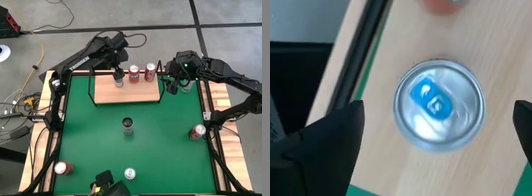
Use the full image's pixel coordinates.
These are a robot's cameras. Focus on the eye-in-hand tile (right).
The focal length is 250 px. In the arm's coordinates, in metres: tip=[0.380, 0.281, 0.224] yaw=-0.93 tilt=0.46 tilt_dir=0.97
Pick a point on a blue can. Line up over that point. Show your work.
Blue can: at (439, 104)
Where the gripper would land: (444, 106)
Gap right in the image ≈ -0.003 m
Gap up in the image ≈ 0.001 m
Image right, in the arm's axes = (cos(yaw), sin(yaw)) = (cos(-0.93), sin(-0.93)) = (0.598, -0.802)
Image up, in the arm's axes = (-sin(yaw), cos(yaw)) = (0.802, 0.598)
Move = gap right × image right + gap up × image up = -0.003 × (0.598, -0.802) + 0.001 × (0.802, 0.598) = (-0.001, 0.003) m
New position = tip + move = (0.380, 0.281) + (-0.001, 0.003) = (0.379, 0.284) m
Distance to move = √((-0.001)² + 0.003²) = 0.003 m
Lined up before the move (within 0.02 m)? 0.003 < 0.02, so yes
